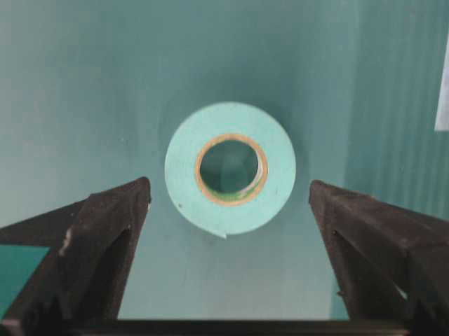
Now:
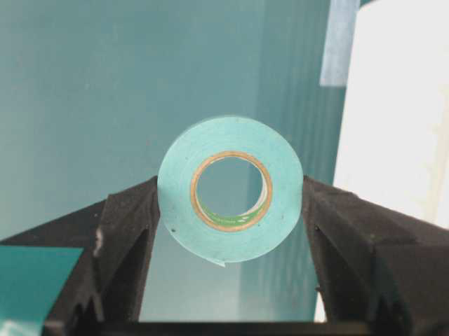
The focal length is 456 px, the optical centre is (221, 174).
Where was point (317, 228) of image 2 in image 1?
on the gripper
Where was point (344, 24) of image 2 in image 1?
out of view
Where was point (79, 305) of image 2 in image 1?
on the gripper
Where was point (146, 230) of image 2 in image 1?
on the gripper
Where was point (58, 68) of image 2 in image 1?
[86, 119]
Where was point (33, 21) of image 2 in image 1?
[53, 59]
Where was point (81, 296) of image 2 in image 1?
on the gripper
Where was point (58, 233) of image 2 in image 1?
on the gripper
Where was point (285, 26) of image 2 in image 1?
[391, 54]
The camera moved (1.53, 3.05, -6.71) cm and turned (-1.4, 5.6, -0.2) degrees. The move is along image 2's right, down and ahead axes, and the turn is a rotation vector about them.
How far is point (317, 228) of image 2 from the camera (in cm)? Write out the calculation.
Same point in image 1: it moves with the camera, so can't triangulate
Depth by eye: about 13.4 cm
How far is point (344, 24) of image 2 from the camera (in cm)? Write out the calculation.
Same point in image 1: out of view, so can't triangulate
Depth by eye: about 26.7 cm
